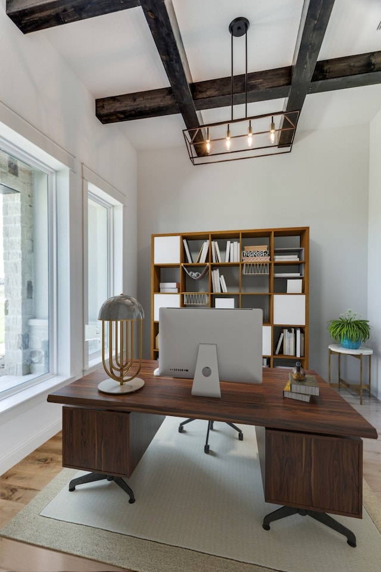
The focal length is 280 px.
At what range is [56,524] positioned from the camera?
1421 mm

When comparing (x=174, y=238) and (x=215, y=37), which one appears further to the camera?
(x=174, y=238)

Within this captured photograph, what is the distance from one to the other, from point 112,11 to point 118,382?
242 cm

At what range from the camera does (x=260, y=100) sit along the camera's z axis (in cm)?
269

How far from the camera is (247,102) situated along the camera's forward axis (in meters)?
2.79

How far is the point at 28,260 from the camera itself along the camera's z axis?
2.30 m

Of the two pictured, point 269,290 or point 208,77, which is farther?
point 269,290

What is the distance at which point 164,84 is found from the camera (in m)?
2.76

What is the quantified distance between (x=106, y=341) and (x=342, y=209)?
3.42 meters

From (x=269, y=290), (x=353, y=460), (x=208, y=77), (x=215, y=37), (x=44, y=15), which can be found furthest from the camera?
(x=269, y=290)

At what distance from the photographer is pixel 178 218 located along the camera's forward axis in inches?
155

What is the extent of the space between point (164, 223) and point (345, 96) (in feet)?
8.33

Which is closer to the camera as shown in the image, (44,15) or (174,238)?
(44,15)

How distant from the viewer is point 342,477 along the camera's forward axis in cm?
123

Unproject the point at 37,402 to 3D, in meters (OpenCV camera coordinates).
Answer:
(-1.19, 0.91, 2.15)

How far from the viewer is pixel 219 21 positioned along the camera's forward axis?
6.86 feet

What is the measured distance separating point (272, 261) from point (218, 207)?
1123mm

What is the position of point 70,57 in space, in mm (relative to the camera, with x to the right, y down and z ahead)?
(-1045, -1990, 2398)

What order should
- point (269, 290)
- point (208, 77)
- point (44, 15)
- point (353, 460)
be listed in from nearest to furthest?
point (353, 460)
point (44, 15)
point (208, 77)
point (269, 290)

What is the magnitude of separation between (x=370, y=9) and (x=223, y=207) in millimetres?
2190

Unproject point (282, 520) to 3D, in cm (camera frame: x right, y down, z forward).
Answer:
(49, 124, 146)

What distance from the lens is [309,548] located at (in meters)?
1.30

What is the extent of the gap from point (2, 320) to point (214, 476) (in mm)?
1861
